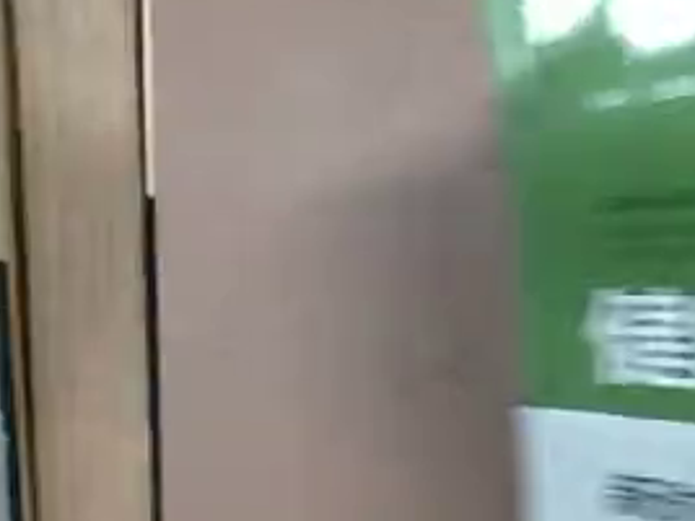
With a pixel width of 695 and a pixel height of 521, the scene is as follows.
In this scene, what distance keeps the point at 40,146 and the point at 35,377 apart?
0.021m

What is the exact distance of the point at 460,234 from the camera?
13.86 inches

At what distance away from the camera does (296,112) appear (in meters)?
0.404

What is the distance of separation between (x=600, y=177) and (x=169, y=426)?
0.307m

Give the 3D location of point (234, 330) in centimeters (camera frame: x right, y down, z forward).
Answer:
(-5.2, 3.2, 45.5)

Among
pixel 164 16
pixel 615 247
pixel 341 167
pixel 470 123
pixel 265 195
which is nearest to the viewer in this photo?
pixel 615 247

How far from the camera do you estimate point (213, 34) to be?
0.435 m

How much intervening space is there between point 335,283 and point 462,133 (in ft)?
0.278

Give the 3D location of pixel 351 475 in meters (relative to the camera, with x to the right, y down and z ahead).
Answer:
(0.001, 0.088, 0.409)

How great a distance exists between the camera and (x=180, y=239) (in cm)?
47.6

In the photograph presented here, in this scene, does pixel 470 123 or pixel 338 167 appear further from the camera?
pixel 338 167

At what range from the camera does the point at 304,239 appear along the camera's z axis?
0.410m

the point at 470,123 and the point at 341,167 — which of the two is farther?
the point at 341,167

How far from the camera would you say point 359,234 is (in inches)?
15.24

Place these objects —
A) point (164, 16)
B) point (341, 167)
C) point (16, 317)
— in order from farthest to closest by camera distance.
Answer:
point (164, 16) → point (341, 167) → point (16, 317)

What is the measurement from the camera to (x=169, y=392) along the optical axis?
0.503 metres

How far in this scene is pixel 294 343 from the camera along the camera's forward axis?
0.425 m

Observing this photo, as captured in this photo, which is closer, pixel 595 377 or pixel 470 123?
pixel 595 377

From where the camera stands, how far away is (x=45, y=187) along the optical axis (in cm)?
8.7

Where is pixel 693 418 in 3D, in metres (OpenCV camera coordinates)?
(0.081, 0.038, 0.252)

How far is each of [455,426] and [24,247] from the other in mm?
292

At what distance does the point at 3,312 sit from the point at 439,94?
27.7cm

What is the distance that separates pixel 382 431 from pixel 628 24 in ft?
0.628
